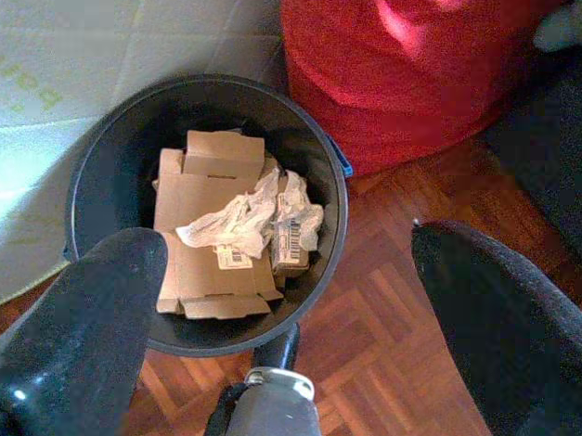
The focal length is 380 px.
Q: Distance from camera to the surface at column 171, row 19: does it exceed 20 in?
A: no
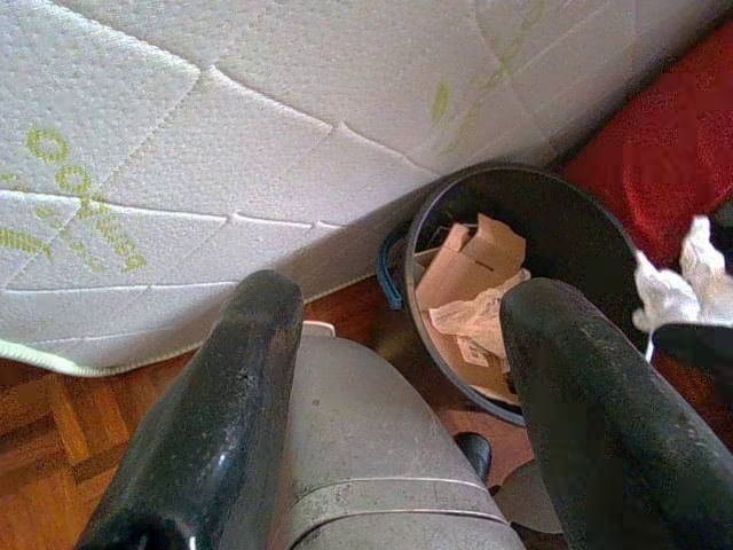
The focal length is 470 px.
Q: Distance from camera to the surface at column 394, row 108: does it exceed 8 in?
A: yes
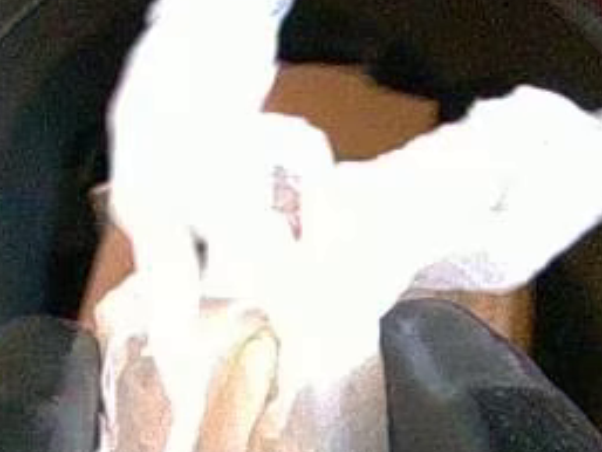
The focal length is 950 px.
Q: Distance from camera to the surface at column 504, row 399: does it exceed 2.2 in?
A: yes
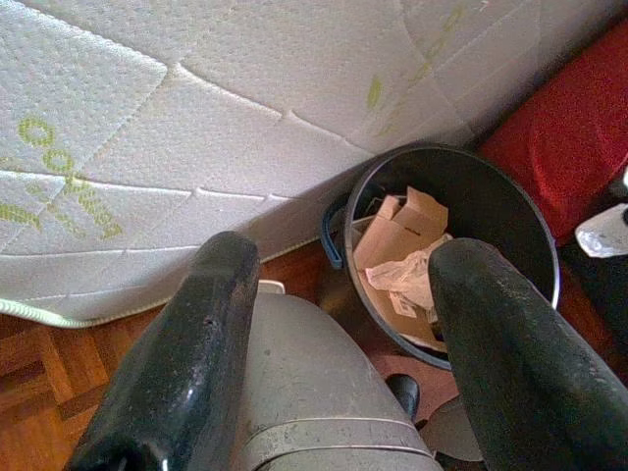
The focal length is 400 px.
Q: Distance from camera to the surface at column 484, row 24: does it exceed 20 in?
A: no
